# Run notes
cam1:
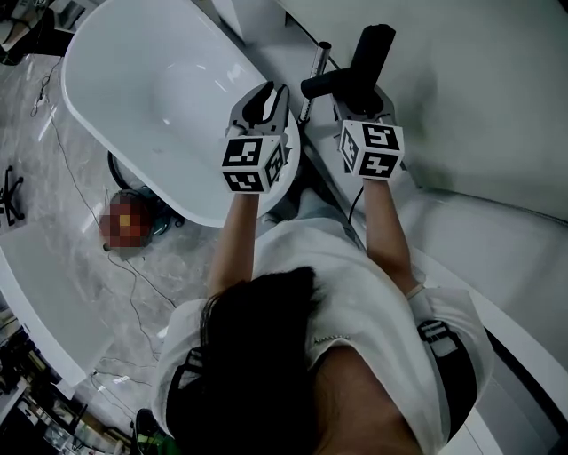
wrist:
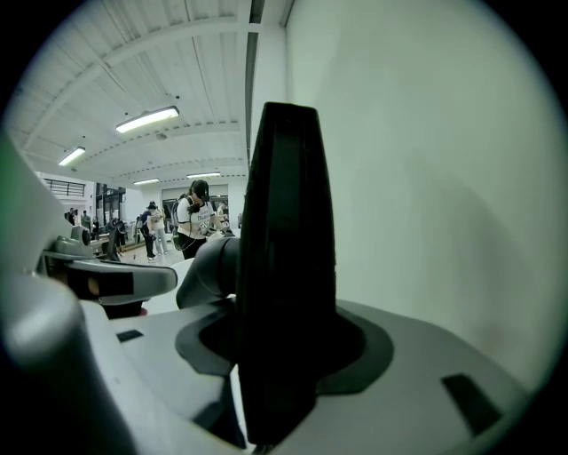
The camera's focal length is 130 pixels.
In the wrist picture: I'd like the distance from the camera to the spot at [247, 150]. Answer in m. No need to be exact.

3.1

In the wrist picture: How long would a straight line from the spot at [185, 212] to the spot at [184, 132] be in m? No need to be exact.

2.0

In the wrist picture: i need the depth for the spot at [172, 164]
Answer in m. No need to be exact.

3.4

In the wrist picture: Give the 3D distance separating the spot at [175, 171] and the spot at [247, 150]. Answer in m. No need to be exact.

2.9

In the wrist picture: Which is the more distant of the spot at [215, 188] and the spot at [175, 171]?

spot at [215, 188]

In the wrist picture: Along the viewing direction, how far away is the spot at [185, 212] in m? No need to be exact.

1.3

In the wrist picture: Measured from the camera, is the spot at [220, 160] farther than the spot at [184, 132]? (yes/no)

Yes.

